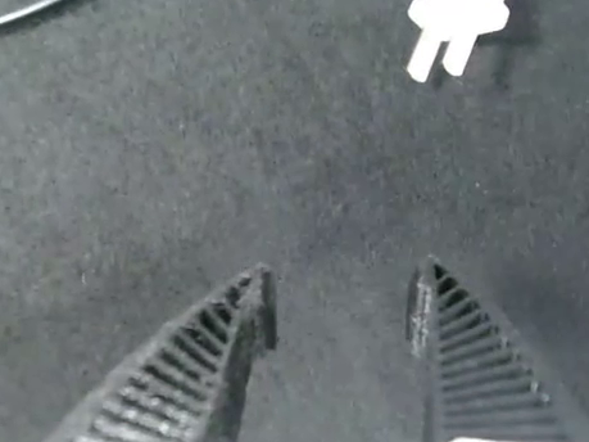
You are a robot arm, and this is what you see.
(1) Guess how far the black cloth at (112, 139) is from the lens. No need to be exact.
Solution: Estimated at 16 centimetres.
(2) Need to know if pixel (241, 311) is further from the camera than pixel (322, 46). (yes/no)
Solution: no
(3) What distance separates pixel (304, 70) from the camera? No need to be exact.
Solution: Looks like 15 centimetres.
